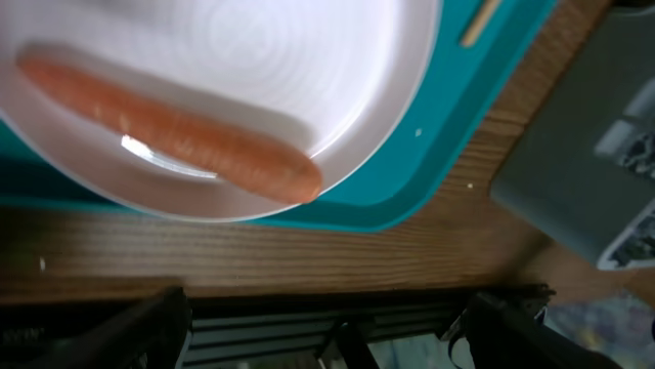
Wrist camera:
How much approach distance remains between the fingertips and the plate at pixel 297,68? 4.2 in
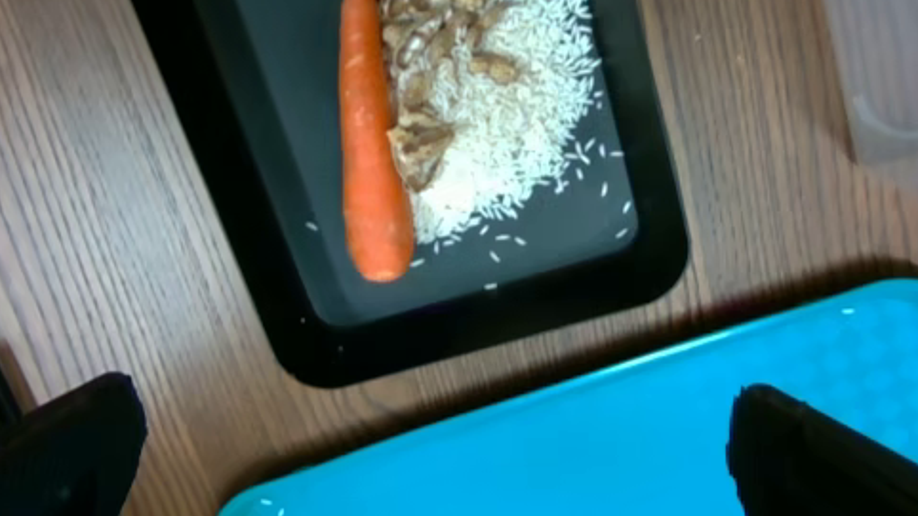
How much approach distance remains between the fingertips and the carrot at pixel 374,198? 6.6 in
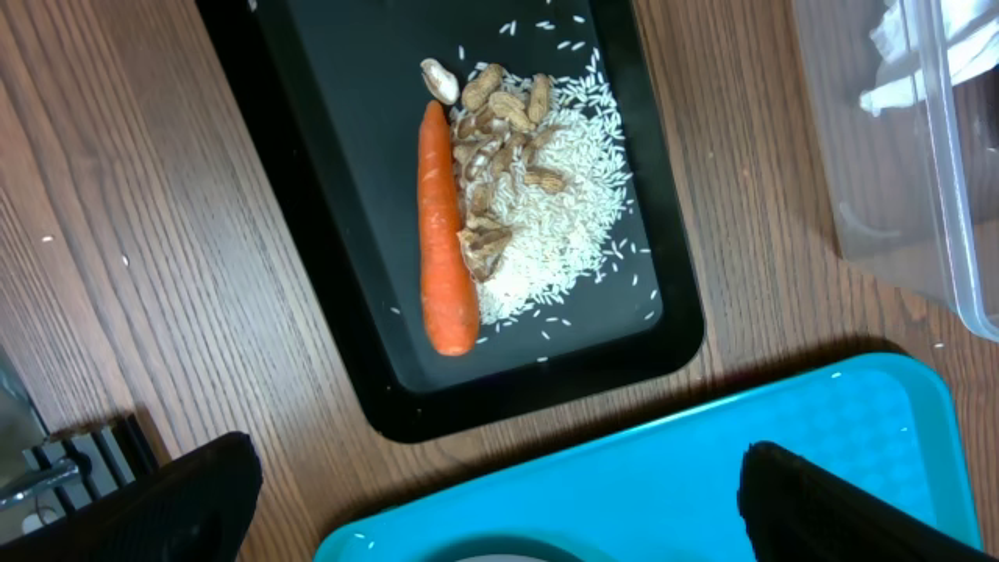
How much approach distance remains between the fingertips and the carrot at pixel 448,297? 6.5 in
